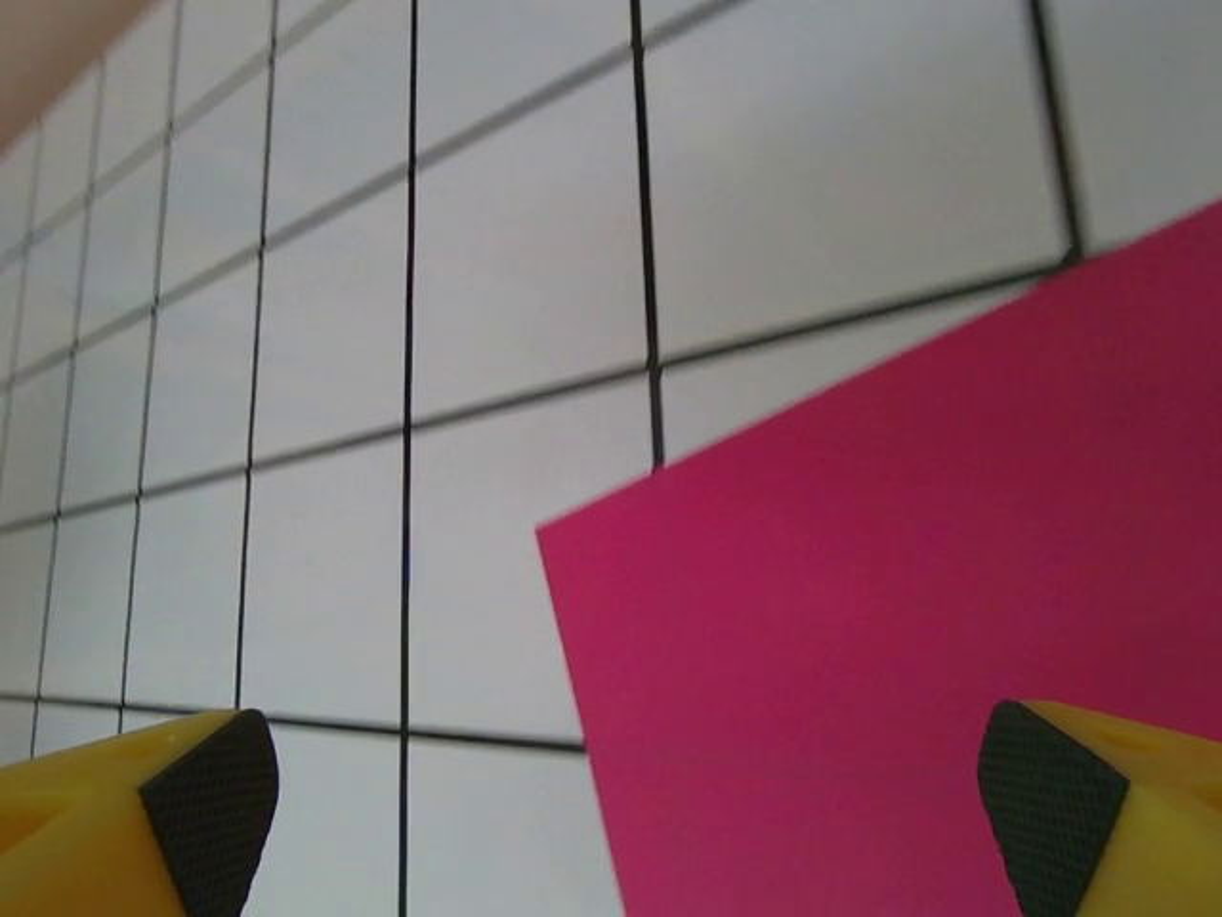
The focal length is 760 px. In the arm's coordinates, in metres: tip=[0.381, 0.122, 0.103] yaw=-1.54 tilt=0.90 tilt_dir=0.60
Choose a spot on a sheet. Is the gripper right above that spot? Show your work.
Sheet: at (917, 631)
Spot straight below the gripper: (857, 706)
Gap right in the picture ≈ 0.014 m
Gap up in the picture ≈ 0.016 m
Picture right, in the arm's axes = (cos(yaw), sin(yaw)) = (cos(-1.54), sin(-1.54)) = (0.031, -1.000)
Picture up, in the arm's axes = (-sin(yaw), cos(yaw)) = (1.000, 0.031)
Move = gap right × picture right + gap up × picture up = 0.014 × (0.031, -1.000) + 0.016 × (1.000, 0.031) = (0.016, -0.014) m
New position = tip + move = (0.381, 0.122) + (0.016, -0.014) = (0.397, 0.108) m
Distance to move = √(0.016² + (-0.014)²) = 0.021 m
Lined up (within 0.02 m)? 0.021 ≥ 0.02, so no
